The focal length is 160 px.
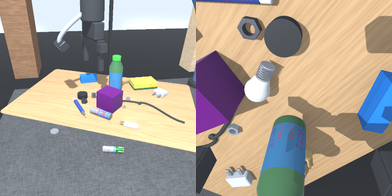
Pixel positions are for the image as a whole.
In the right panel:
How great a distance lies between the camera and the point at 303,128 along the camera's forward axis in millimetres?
230

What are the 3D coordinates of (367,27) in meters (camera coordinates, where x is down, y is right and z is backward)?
(-0.070, 0.073, -0.161)

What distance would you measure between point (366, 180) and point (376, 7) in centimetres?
158.2

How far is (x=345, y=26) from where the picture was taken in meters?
0.162

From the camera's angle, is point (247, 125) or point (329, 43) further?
point (247, 125)

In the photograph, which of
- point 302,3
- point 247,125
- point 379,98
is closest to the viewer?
point 302,3

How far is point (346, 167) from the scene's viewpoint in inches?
51.48

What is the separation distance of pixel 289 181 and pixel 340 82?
0.403 ft

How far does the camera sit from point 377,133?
9.54 inches

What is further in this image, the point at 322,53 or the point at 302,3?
the point at 322,53

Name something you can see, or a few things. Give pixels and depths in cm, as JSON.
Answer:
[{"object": "bulb", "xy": [260, 83], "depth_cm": 18.1}, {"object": "nut", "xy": [244, 30], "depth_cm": 16.9}, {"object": "bolt", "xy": [308, 157], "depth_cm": 26.6}, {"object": "bottle", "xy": [284, 159], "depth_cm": 17.7}, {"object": "block", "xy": [205, 95], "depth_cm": 15.5}, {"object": "cap", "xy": [283, 36], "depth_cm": 15.7}]

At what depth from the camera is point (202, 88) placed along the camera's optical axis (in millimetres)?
155

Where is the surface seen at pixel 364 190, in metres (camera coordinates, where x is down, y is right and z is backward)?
(0.851, 0.652, -1.487)

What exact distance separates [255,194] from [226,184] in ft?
0.234

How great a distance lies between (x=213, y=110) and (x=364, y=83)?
16.9 cm

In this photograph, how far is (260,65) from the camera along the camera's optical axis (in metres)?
0.176

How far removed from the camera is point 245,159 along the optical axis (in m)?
0.304

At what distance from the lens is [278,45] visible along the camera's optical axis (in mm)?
162
